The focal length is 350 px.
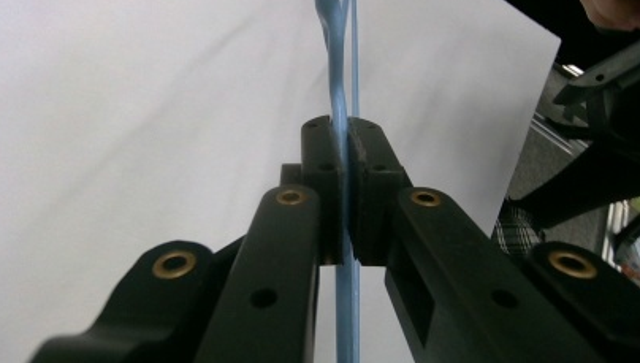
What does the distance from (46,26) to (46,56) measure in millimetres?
28

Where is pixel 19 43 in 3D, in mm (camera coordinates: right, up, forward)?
(-222, 102, 251)

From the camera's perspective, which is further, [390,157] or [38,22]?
[38,22]

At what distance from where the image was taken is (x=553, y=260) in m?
0.065

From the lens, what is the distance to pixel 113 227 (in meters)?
0.227

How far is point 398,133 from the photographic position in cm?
32.0

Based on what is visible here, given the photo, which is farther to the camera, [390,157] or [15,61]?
[15,61]

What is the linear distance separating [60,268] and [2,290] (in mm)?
29

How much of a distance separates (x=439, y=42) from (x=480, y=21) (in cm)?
8.0

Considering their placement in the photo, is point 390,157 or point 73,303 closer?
point 390,157

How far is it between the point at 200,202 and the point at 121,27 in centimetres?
16.2

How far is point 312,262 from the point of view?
63mm

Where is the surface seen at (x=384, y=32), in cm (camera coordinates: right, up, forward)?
(6.7, 15.7, 36.0)

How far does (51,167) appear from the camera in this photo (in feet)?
0.751

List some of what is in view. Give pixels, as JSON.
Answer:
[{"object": "blue wire", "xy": [342, 148]}]

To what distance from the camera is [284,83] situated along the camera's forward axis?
304 millimetres

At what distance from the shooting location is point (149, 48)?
10.97 inches

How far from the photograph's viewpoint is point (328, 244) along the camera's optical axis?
93 millimetres
